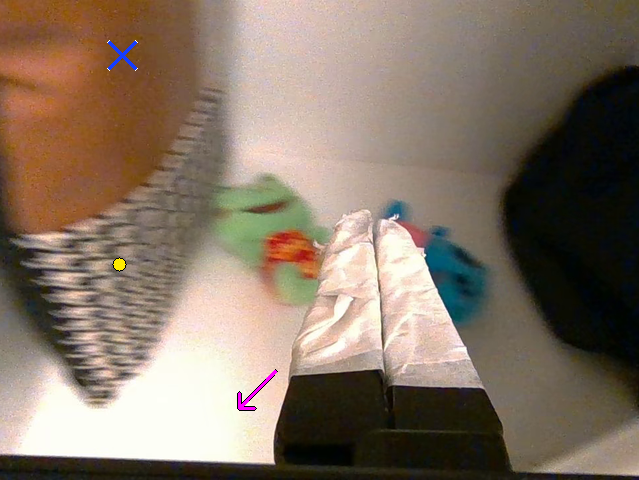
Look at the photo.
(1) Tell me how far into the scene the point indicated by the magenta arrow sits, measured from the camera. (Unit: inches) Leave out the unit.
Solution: 16.9
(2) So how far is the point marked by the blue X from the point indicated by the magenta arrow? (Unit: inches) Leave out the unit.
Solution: 12.9
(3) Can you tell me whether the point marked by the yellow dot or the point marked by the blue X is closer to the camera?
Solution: point marked by the blue X
